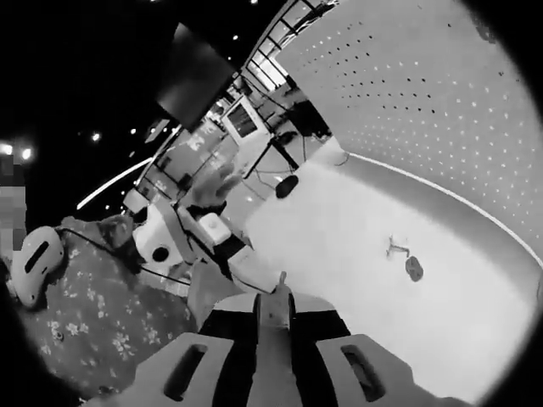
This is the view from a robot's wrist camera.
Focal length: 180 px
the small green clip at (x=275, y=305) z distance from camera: 14.8 cm
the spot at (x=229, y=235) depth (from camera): 16.9 cm
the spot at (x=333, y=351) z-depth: 4.7 cm
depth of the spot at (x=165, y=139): 469.0 cm
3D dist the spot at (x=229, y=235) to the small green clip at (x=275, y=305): 8.0 cm
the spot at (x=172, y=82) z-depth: 58.8 cm
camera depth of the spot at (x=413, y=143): 24.2 cm
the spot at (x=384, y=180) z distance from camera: 37.1 cm
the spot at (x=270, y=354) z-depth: 27.8 cm
